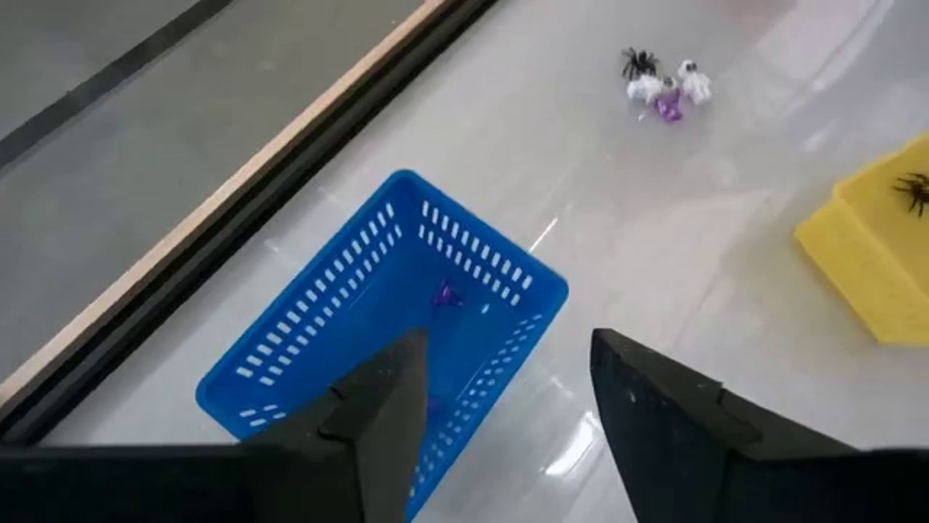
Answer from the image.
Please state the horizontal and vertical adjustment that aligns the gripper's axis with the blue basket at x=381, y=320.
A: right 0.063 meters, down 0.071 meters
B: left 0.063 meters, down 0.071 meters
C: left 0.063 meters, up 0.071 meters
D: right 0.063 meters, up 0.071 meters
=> B
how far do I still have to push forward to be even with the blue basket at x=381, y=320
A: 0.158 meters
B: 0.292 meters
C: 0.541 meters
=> A
